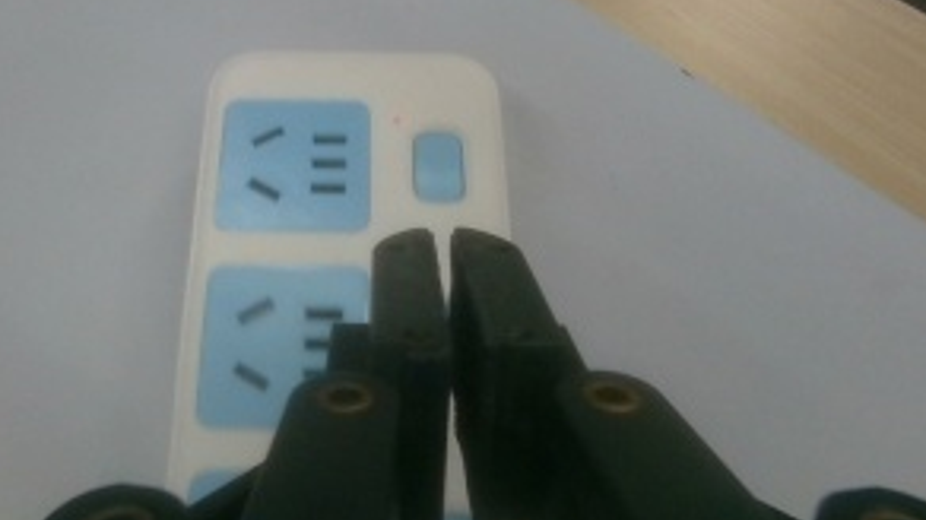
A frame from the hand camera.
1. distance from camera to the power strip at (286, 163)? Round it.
6 in
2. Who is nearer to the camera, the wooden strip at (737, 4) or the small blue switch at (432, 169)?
the small blue switch
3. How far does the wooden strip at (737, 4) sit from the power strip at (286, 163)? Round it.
7 in
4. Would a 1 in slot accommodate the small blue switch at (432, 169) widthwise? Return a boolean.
true
